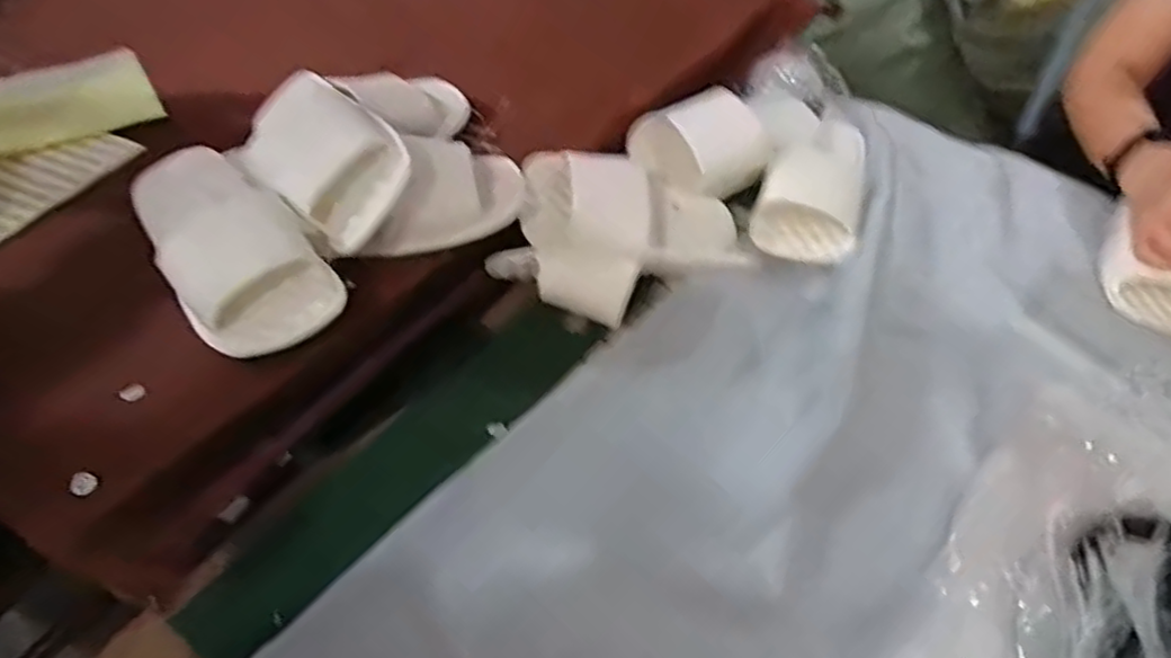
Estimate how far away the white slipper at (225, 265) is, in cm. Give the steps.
Edges: (166, 157), (295, 345)
Real size across the line of sight ~ 17.1 cm
Apparent size = sqrt((295 - 166)**2 + (345 - 157)**2) = 228 px
Focal length ~ 750 px
Depth = focal length * real size / apparent size = 750 * 17.1 / 228 = 56.3 cm
